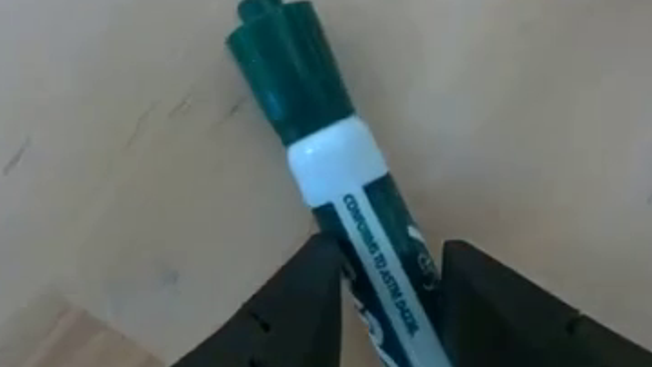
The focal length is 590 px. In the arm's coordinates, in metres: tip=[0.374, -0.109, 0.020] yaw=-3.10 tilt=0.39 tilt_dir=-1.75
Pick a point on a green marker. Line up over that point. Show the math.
Green marker: at (280, 49)
Spot straight below the gripper: (399, 264)
Gap right in the picture ≈ -0.021 m
Gap up in the picture ≈ 0.039 m
Picture right, in the arm's axes = (cos(yaw), sin(yaw)) = (cos(-3.10), sin(-3.10)) = (-0.999, -0.042)
Picture up, in the arm's axes = (-sin(yaw), cos(yaw)) = (0.042, -0.999)
Move = gap right × picture right + gap up × picture up = -0.021 × (-0.999, -0.042) + 0.039 × (0.042, -0.999) = (0.023, -0.038) m
Target = tip + move = (0.374, -0.109) + (0.023, -0.038) = (0.397, -0.147) m
Length of the move = √(0.023² + (-0.038)²) = 0.044 m
Lined up already (within 0.02 m)? 0.044 ≥ 0.02, so no
